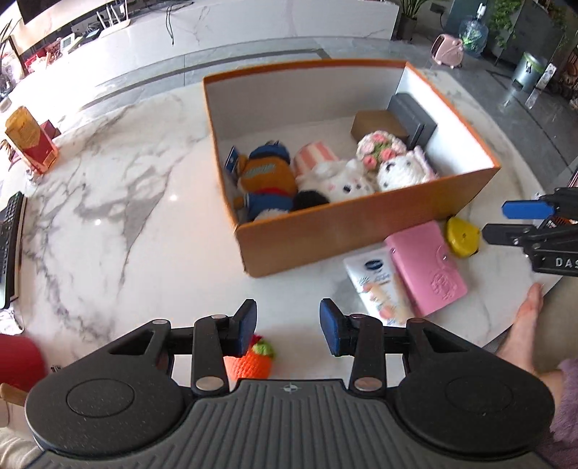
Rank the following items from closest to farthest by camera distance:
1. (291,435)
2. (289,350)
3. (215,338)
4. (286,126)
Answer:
(291,435), (215,338), (289,350), (286,126)

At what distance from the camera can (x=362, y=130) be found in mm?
312

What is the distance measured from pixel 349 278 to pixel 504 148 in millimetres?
482

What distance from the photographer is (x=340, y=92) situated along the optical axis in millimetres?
317

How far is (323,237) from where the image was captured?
22.1 centimetres

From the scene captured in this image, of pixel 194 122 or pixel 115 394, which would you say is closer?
pixel 115 394

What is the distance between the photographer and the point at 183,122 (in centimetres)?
35.4

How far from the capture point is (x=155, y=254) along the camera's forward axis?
26.6 cm

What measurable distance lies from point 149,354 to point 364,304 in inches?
8.19

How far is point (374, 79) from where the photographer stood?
0.999 ft

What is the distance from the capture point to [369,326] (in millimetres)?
93

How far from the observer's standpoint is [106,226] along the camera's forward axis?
0.28 meters

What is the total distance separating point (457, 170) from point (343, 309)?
8.46 inches

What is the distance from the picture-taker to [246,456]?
3.9 cm

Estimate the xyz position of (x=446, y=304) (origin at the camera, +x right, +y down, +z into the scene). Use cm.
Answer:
(15.6, 6.0, 23.0)

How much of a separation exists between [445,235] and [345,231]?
0.502ft

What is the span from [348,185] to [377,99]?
0.20 meters

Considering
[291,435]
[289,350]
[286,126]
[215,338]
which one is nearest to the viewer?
[291,435]

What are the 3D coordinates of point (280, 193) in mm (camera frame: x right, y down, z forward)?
(-6, -44, 238)

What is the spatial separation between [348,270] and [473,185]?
0.532 feet

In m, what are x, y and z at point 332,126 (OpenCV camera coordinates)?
(0.063, -0.166, 0.358)

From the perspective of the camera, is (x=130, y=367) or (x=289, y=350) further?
(x=289, y=350)

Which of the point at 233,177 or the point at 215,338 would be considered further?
the point at 233,177
